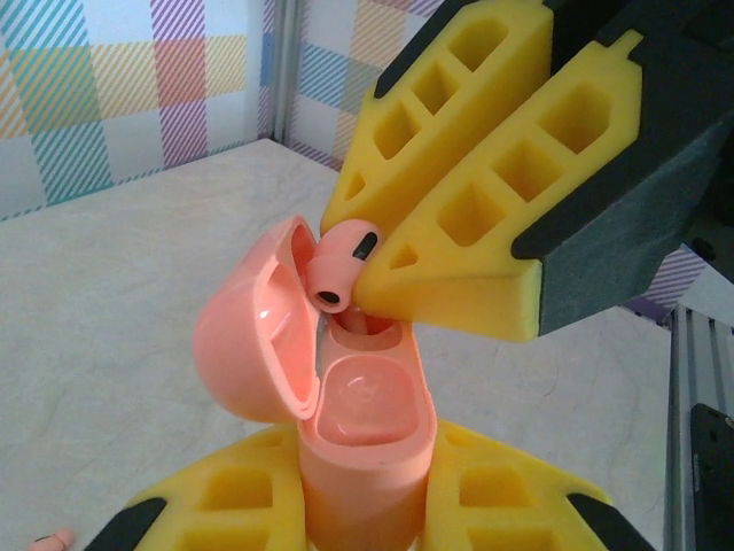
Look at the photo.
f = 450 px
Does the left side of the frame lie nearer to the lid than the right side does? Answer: Yes.
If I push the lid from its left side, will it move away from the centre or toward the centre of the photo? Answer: Toward the centre.
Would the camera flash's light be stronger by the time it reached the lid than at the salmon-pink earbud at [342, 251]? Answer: Yes.
